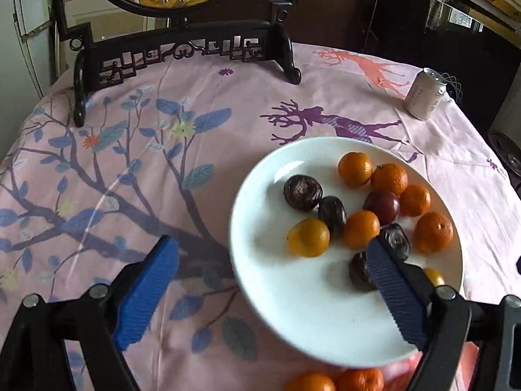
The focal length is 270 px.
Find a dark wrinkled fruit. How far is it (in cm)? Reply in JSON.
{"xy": [301, 189], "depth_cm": 26.9}
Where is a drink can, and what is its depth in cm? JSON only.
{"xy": [427, 91], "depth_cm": 41.3}
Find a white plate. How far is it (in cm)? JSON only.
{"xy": [306, 299], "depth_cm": 21.3}
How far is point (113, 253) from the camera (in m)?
0.217
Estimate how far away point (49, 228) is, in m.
0.214
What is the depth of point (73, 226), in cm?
22.4
